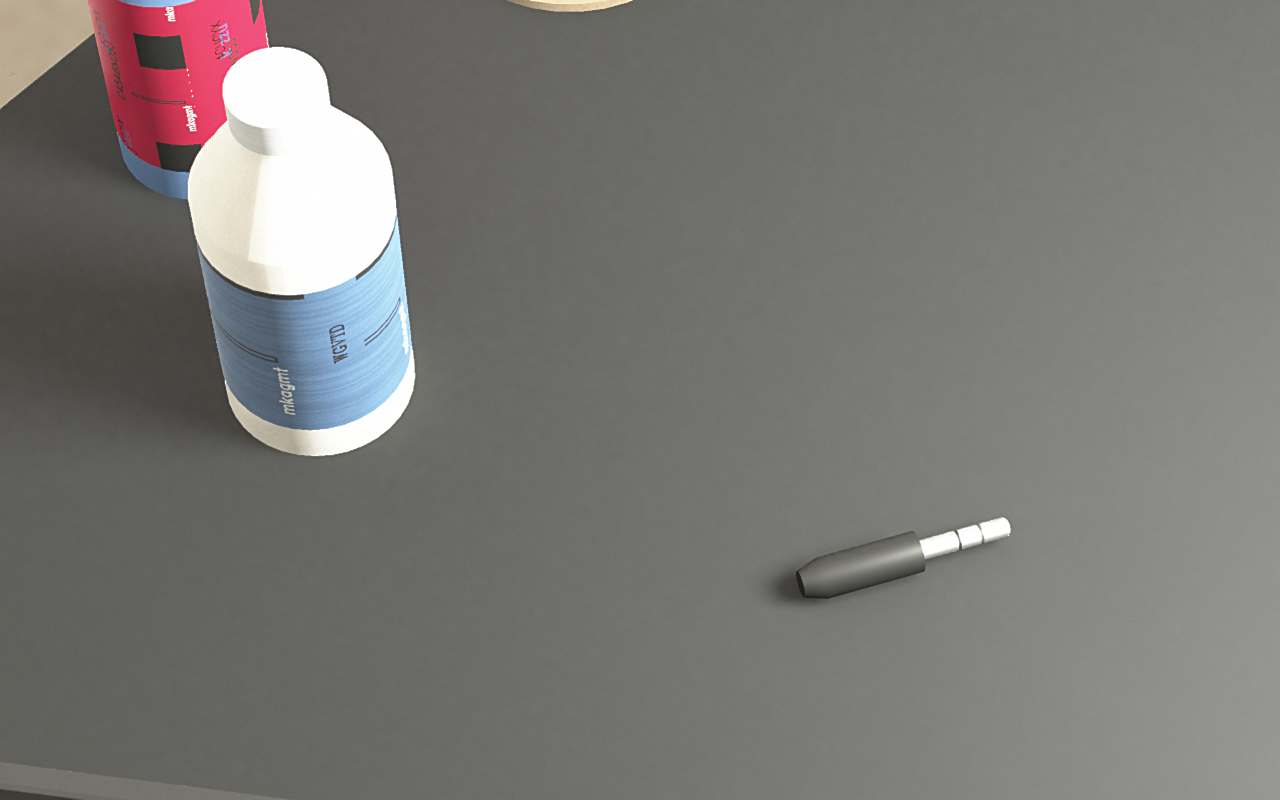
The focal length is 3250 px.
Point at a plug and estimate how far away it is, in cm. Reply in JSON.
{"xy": [888, 559], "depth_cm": 100.4}
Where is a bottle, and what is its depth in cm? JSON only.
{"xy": [301, 261], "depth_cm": 95.7}
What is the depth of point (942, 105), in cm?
112.2
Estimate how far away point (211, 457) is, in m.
1.043
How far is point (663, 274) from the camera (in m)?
1.082
